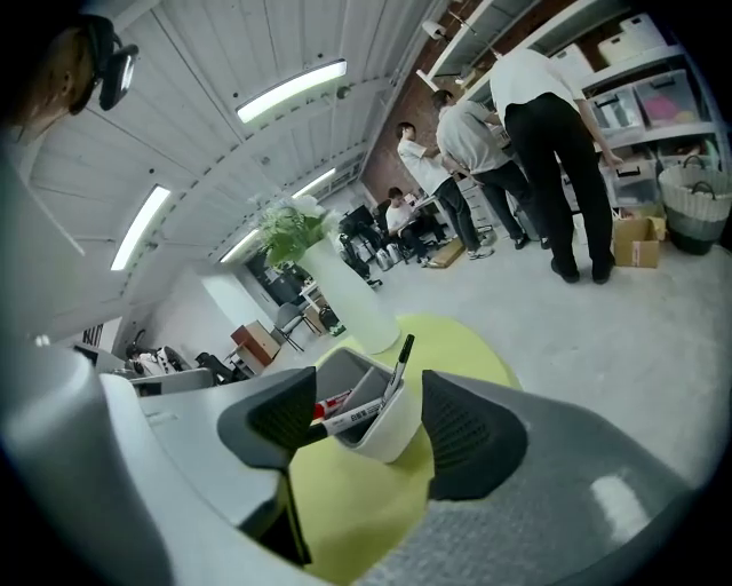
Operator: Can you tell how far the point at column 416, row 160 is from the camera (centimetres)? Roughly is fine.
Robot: 146 centimetres
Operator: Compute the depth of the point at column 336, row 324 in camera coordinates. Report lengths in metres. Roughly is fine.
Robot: 2.23 metres
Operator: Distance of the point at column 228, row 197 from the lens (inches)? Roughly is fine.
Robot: 89 inches
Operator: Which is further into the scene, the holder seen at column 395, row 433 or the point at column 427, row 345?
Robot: The point at column 427, row 345
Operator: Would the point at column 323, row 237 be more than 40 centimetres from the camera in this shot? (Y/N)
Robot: N
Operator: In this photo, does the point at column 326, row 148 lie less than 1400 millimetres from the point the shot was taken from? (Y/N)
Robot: N
